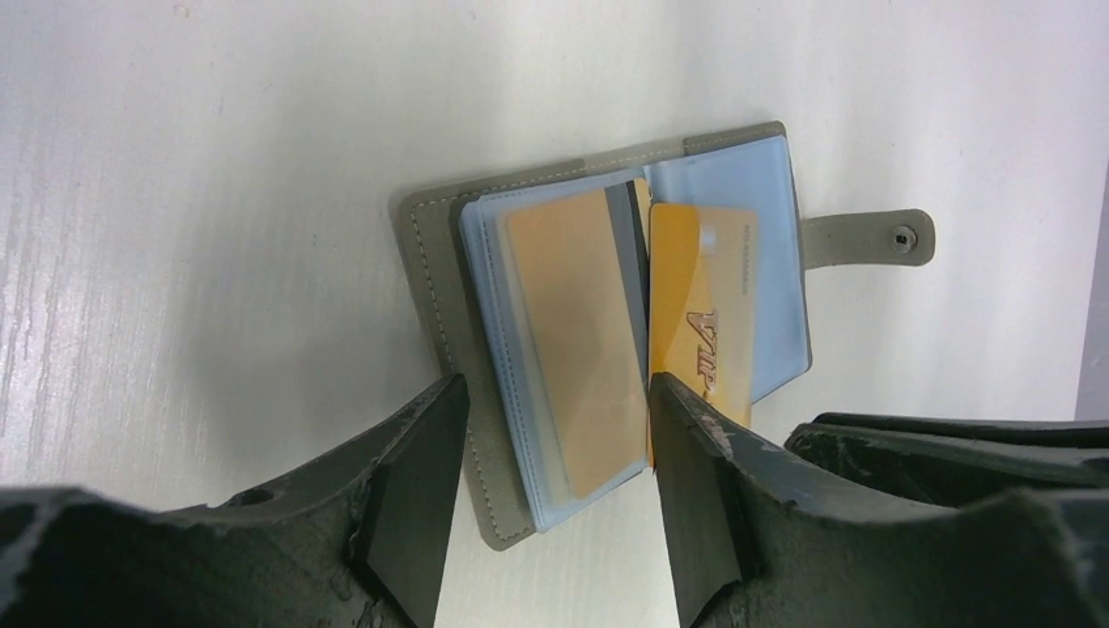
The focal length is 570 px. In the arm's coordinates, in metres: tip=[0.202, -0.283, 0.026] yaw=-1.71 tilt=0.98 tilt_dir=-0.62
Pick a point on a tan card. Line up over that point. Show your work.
Tan card: pixel (569, 329)
Spot straight below the gripper: (532, 380)
Gap right in the image ~ 0.012 m
Gap up in the image ~ 0.014 m
Image right, in the arm's axes = (cos(yaw), sin(yaw)) = (cos(-1.71), sin(-1.71)) = (-0.139, -0.990)
Image up, in the arm's axes = (-sin(yaw), cos(yaw)) = (0.990, -0.139)
Move = gap right * image right + gap up * image up = 0.012 * (-0.139, -0.990) + 0.014 * (0.990, -0.139) = (0.012, -0.014) m
New position = tip + move = (0.202, -0.283) + (0.012, -0.014) = (0.214, -0.297) m
Distance to move = sqrt(0.012**2 + (-0.014)**2) = 0.018 m
Lined up already (within 0.02 m)? 0.018 < 0.02, so yes
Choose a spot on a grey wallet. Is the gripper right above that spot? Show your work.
Grey wallet: pixel (437, 275)
Spot straight below the gripper: (532, 380)
Gap right in the image ~ -0.023 m
Gap up in the image ~ 0.030 m
Image right, in the arm's axes = (cos(yaw), sin(yaw)) = (cos(-1.71), sin(-1.71)) = (-0.139, -0.990)
Image up, in the arm's axes = (-sin(yaw), cos(yaw)) = (0.990, -0.139)
Move = gap right * image right + gap up * image up = -0.023 * (-0.139, -0.990) + 0.030 * (0.990, -0.139) = (0.033, 0.019) m
New position = tip + move = (0.202, -0.283) + (0.033, 0.019) = (0.235, -0.264) m
Distance to move = sqrt(0.033**2 + 0.019**2) = 0.038 m
Lined up (within 0.02 m)? 0.038 >= 0.02, so no
